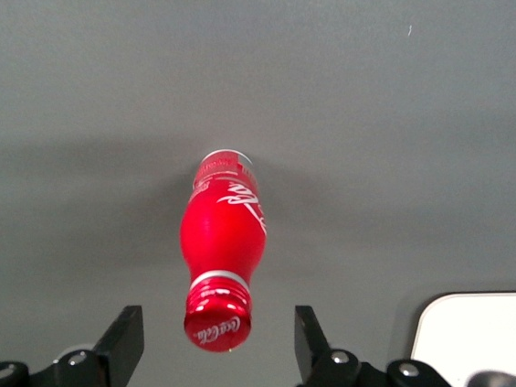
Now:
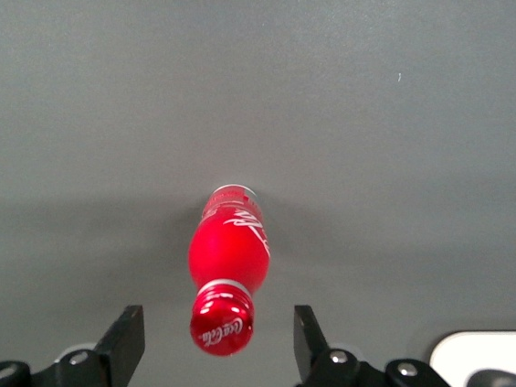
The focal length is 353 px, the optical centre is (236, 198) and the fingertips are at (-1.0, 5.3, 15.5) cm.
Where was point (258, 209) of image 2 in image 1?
[252, 178]
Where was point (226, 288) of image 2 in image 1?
[221, 282]
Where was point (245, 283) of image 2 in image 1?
[241, 272]
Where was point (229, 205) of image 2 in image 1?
[222, 177]
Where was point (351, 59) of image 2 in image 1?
[357, 8]
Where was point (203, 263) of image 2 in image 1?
[196, 249]
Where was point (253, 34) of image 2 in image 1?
out of view
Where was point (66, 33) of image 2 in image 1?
out of view
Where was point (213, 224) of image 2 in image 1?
[205, 202]
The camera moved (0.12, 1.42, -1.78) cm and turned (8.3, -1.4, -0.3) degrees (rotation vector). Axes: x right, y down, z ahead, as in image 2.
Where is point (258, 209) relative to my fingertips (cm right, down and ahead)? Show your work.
In image 1: (252, 178)
Lens distortion: small
With the camera's turn undone = (252, 178) rotated by (-8.3, 1.4, 0.3) degrees = (261, 229)
Disparity in y = 229 - 209 = 20 px
Pixels from centre = 229 - 198 = 31 px
Depth = (focal length * move down - pixels from centre * move ahead) / disparity = (353 * 1.42 - 31 * (-1.78)) / 20 = (501.26 - (-55.18)) / 20 = 556.44 / 20 = 27.8 cm
Right of the camera = (x - centre x) * depth / focal length = (258 - 236) * 27.8 / 353 = 1.7 cm
Down from the camera = (y - centre y) * depth / focal length = (209 - 198) * 27.8 / 353 = 0.9 cm
Offset = (right, down, depth) - fingertips = (1.7, 0.9, 27.8) - (-1.0, 5.3, 15.5) = (2.7, -4.4, 12.3) cm
Between the fingers? no
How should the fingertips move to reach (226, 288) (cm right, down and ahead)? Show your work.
In image 1: (221, 282)
Lens distortion: small
With the camera's turn undone = (221, 282) rotated by (-8.3, 1.4, 0.3) degrees = (229, 338)
Disparity in y = 338 - 288 = 50 px
Pixels from centre = 338 - 198 = 140 px
Depth = (focal length * move down - pixels from centre * move ahead) / disparity = (353 * 1.42 - 140 * (-1.78)) / 50 = (501.26 - (-249.2)) / 50 = 750.46 / 50 = 15.0 cm
Right of the camera = (x - centre x) * depth / focal length = (226 - 236) * 15.0 / 353 = -0.4 cm
Down from the camera = (y - centre y) * depth / focal length = (288 - 198) * 15.0 / 353 = 3.8 cm
Offset = (right, down, depth) - fingertips = (-0.4, 3.8, 15.0) - (-1.0, 5.3, 15.5) = (0.6, -1.5, -0.5) cm
Between the fingers? maybe
